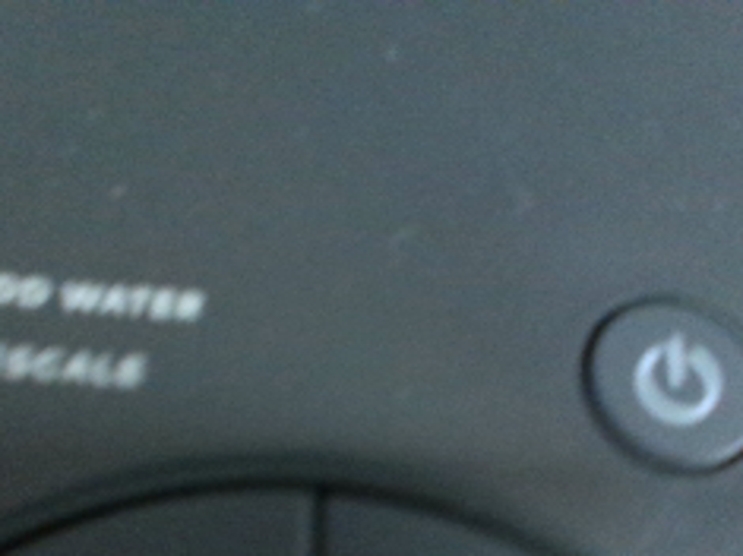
[INFO] the power button real width: 1.2 cm
[INFO] estimated depth of the power button: 6.4 cm
